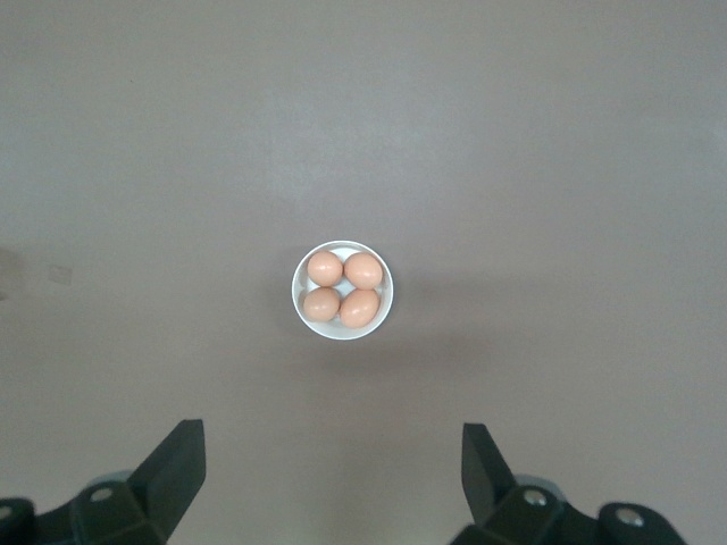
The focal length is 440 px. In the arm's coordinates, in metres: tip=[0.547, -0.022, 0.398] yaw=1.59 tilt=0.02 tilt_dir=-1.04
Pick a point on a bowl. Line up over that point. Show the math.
Bowl: pixel (334, 329)
Going straight down, the gripper lands at: (358, 287)
Error right in the image ~ -0.030 m
Error up in the image ~ -0.052 m
Image right, in the arm's axes = (cos(yaw), sin(yaw)) = (cos(1.59), sin(1.59)) = (-0.019, 1.000)
Image up, in the arm's axes = (-sin(yaw), cos(yaw)) = (-1.000, -0.019)
Move = error right * image right + error up * image up = -0.030 * (-0.019, 1.000) + (-0.052) * (-1.000, -0.019) = (0.053, -0.029) m
Target = tip + move = (0.547, -0.022) + (0.053, -0.029) = (0.600, -0.051) m
Length of the move = sqrt(0.053**2 + (-0.029)**2) = 0.060 m
Lined up to begin with (within 0.02 m)? 0.060 >= 0.02, so no
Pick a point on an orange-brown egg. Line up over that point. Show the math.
Orange-brown egg: pixel (322, 303)
Going straight down, the gripper lands at: (358, 287)
Error right in the image ~ -0.042 m
Error up in the image ~ -0.017 m
Image right, in the arm's axes = (cos(yaw), sin(yaw)) = (cos(1.59), sin(1.59)) = (-0.019, 1.000)
Image up, in the arm's axes = (-sin(yaw), cos(yaw)) = (-1.000, -0.019)
Move = error right * image right + error up * image up = -0.042 * (-0.019, 1.000) + (-0.017) * (-1.000, -0.019) = (0.018, -0.042) m
Target = tip + move = (0.547, -0.022) + (0.018, -0.042) = (0.565, -0.064) m
Length of the move = sqrt(0.018**2 + (-0.042)**2) = 0.046 m
Lined up to begin with (within 0.02 m)? 0.046 >= 0.02, so no
